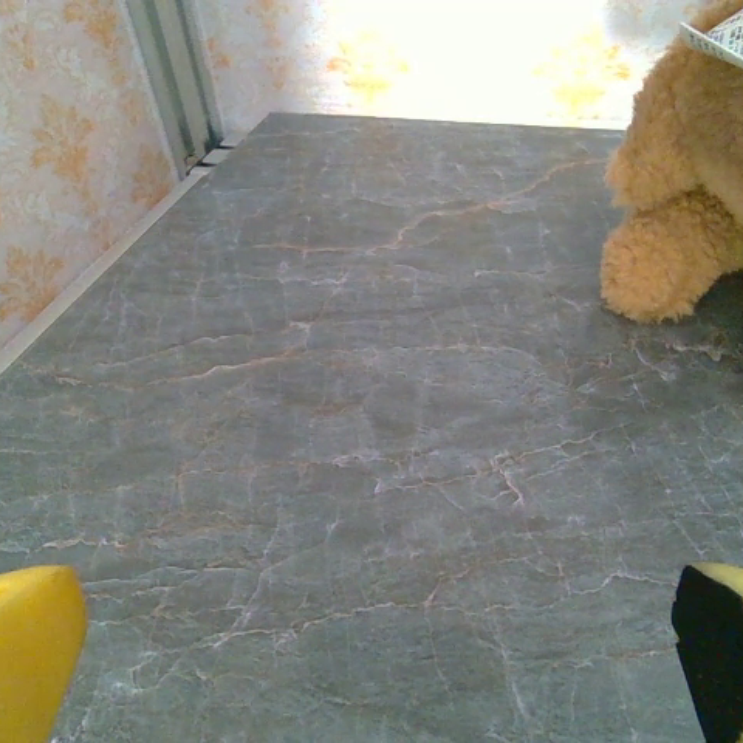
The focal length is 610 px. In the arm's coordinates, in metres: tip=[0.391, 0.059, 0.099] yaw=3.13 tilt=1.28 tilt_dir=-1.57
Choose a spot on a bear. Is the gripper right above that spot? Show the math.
Bear: at (742, 232)
Where the gripper would land: below the picture
Offset right in the picture: about 0.140 m
Offset up in the picture: about 0.161 m
Picture right, in the arm's axes = (cos(yaw), sin(yaw)) = (cos(3.13), sin(3.13)) = (-1.000, 0.012)
Picture up, in the arm's axes = (-sin(yaw), cos(yaw)) = (-0.012, -1.000)
Move = offset right * picture right + offset up * picture up = 0.140 * (-1.000, 0.012) + 0.161 * (-0.012, -1.000) = (-0.142, -0.159) m
Target = tip + move = (0.391, 0.059) + (-0.142, -0.159) = (0.249, -0.100) m
Distance to move = sqrt((-0.142)^2 + (-0.159)^2) = 0.213 m
Lined up (within 0.02 m)? 0.213 >= 0.02, so no
